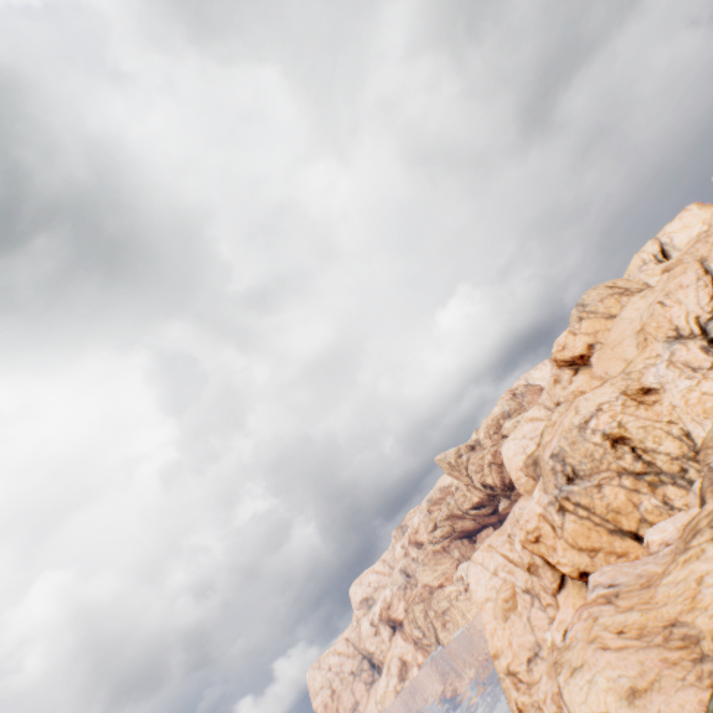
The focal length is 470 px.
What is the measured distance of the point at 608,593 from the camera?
32.0 metres

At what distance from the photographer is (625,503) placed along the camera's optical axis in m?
45.5

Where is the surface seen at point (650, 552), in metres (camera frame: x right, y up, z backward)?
(23.37, -15.51, -37.00)

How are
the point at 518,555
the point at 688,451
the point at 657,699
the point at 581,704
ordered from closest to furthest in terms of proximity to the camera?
the point at 657,699, the point at 581,704, the point at 688,451, the point at 518,555

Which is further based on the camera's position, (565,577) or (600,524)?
(565,577)

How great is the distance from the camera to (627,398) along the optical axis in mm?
48886

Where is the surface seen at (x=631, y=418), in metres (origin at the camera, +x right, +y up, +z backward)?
(28.07, -6.39, -47.67)

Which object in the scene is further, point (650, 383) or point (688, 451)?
point (650, 383)

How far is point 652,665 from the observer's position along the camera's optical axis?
23572mm

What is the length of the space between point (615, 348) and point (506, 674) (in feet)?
162

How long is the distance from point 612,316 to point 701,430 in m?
27.5

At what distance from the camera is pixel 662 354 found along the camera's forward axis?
165ft

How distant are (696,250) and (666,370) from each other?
13049 millimetres

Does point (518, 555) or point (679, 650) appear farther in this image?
point (518, 555)

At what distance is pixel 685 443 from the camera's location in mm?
44918

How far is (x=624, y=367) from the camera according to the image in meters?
55.1

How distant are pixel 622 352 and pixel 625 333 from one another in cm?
244

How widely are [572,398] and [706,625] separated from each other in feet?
143

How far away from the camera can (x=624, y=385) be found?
2001 inches

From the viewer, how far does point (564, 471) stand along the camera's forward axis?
51071 mm

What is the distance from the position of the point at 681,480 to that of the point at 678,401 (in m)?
7.73

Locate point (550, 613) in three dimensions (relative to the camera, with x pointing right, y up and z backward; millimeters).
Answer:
(24047, -31595, -57187)

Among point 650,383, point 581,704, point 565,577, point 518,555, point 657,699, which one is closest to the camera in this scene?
point 657,699
